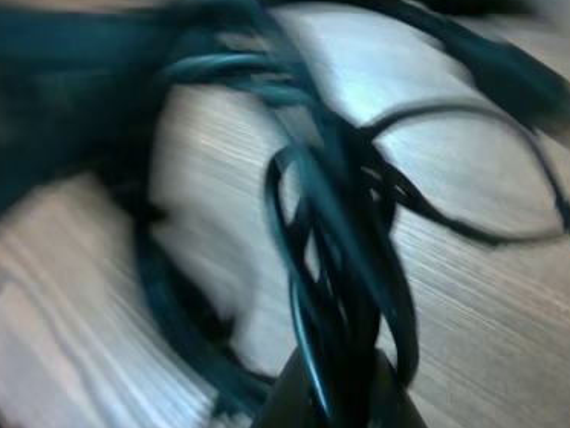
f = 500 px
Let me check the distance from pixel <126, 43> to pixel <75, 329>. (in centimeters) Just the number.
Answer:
47.8
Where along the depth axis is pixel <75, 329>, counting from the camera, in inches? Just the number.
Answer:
20.7
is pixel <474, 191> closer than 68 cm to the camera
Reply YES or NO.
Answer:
YES
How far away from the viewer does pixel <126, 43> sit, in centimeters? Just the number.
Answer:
10.5
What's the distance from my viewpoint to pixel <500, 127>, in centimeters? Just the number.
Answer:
31.0
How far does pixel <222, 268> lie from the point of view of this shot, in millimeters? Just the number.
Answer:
427
